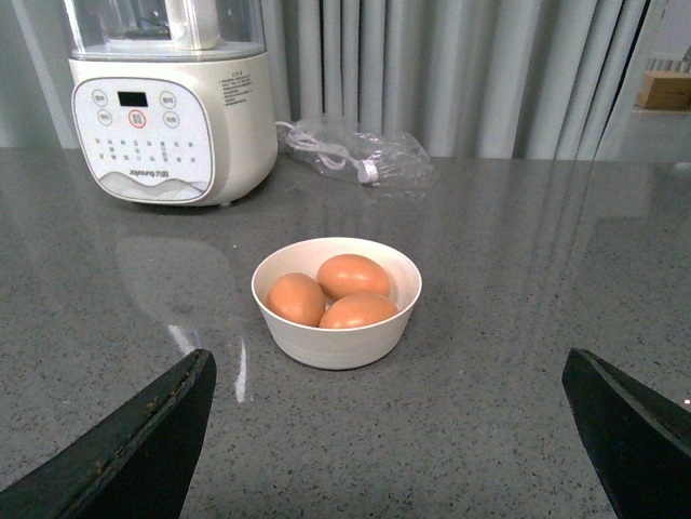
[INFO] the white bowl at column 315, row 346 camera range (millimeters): 267
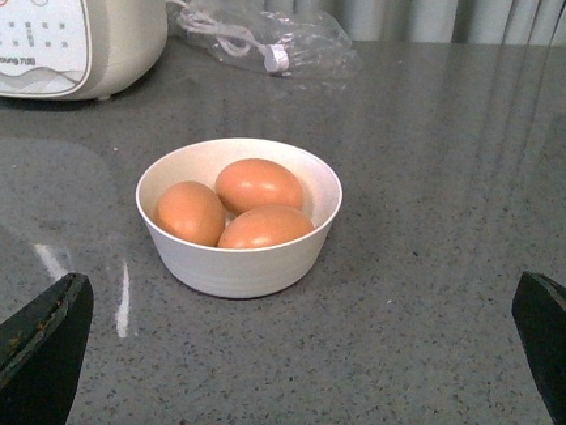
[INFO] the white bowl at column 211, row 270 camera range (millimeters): 265
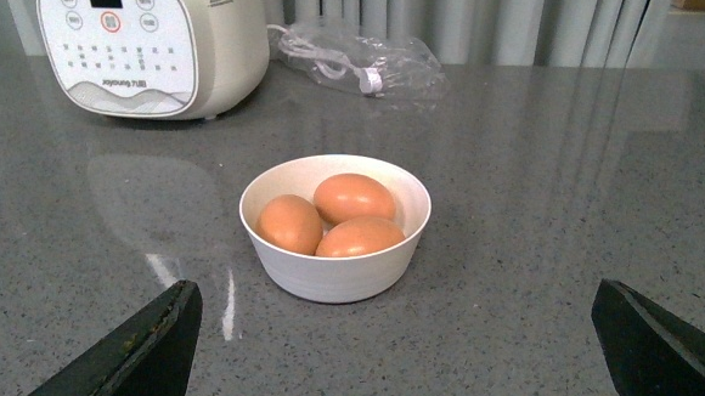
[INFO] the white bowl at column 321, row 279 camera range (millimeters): 266
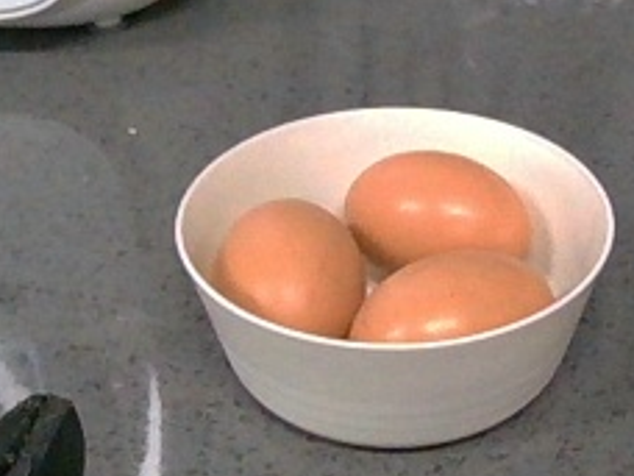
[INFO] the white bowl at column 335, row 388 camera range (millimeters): 266
